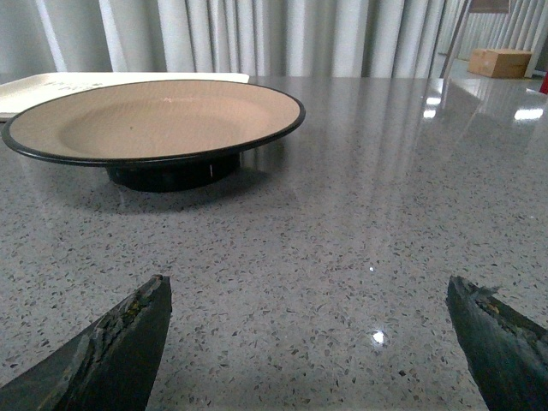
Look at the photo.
Does the plate @ column 180, row 128 appear on the left or right relative to the tool tip?
[A] right [B] left
[B] left
What forward advance puts the fingertips level with the plate @ column 180, row 128?
[A] 4.0 centimetres [B] 13.3 centimetres [C] 7.2 centimetres [D] 24.3 centimetres
[D] 24.3 centimetres
